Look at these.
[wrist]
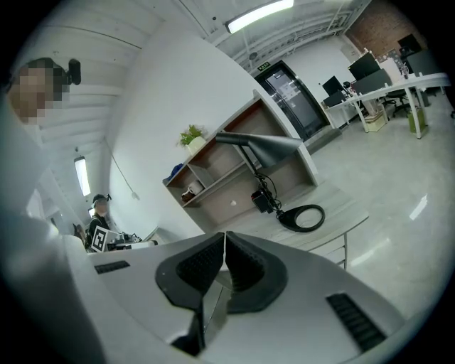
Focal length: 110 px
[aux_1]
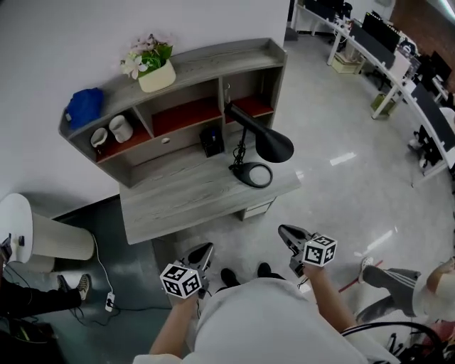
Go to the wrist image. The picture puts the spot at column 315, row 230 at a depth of 316 mm.
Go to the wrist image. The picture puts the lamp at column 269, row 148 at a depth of 299 mm.
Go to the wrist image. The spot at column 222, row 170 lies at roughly 773 mm from the camera.
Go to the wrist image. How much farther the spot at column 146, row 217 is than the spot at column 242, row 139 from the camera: 857 mm.
